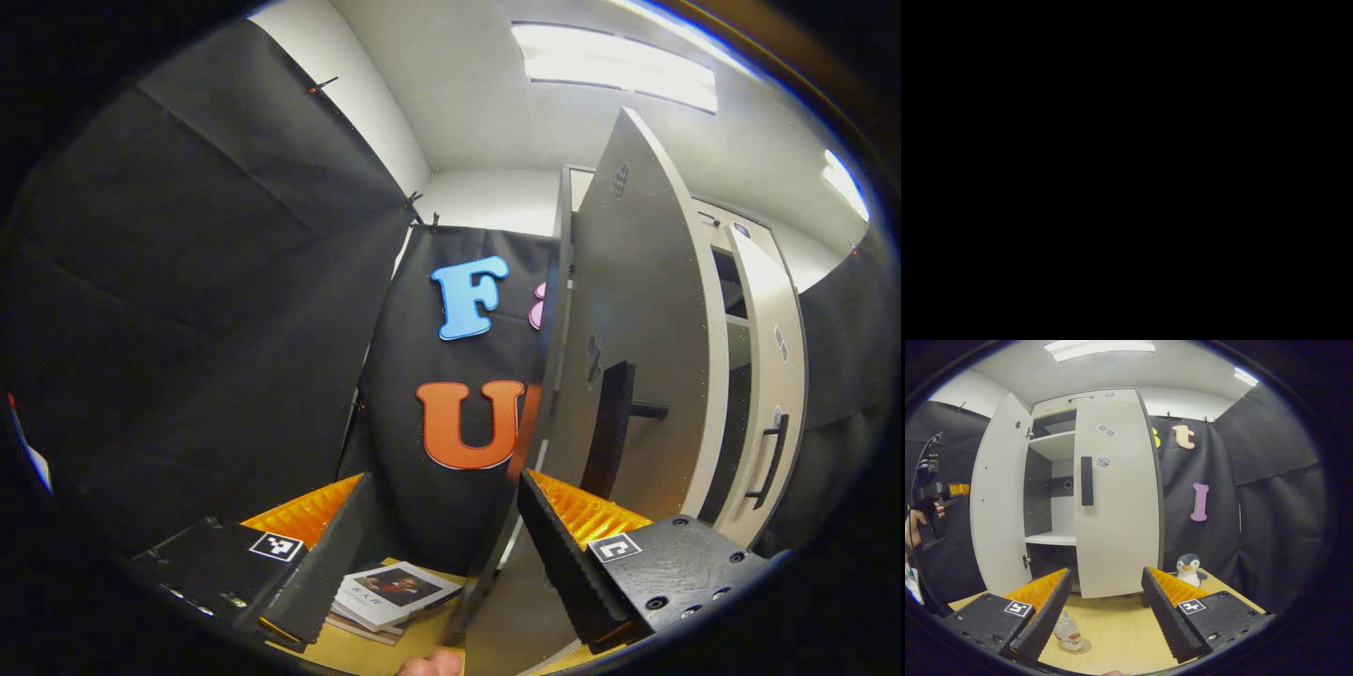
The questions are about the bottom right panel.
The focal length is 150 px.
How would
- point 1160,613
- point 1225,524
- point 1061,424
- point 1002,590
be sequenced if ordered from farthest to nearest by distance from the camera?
1. point 1225,524
2. point 1061,424
3. point 1002,590
4. point 1160,613

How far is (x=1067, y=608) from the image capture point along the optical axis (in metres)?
0.447

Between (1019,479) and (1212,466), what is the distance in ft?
3.971

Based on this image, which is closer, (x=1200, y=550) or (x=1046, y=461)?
(x=1046, y=461)

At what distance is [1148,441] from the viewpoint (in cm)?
46.5

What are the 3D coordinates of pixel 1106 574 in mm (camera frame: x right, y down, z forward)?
(-61, 227, 406)

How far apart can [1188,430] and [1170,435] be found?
0.193 meters

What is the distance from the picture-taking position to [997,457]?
0.288 m

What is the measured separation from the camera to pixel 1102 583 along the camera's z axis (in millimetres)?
400

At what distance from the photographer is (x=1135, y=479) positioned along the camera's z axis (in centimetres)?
44.6

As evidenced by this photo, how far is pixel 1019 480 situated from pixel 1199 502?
106.2 centimetres

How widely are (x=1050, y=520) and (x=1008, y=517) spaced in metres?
0.340

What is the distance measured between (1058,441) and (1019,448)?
0.161 metres

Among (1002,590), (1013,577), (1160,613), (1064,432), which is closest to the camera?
(1160,613)

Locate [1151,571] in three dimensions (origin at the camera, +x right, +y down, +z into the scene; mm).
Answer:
(25, 70, 136)

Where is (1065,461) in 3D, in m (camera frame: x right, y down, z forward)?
(-0.327, -0.289, 0.710)

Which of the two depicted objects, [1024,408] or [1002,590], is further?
[1024,408]

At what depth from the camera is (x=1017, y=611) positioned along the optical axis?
4.7 cm

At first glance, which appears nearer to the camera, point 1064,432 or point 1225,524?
point 1064,432

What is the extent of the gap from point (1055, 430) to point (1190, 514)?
3.343ft

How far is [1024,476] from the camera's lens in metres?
0.450

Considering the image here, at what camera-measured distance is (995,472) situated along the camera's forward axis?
0.292 metres

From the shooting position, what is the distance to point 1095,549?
0.401 m
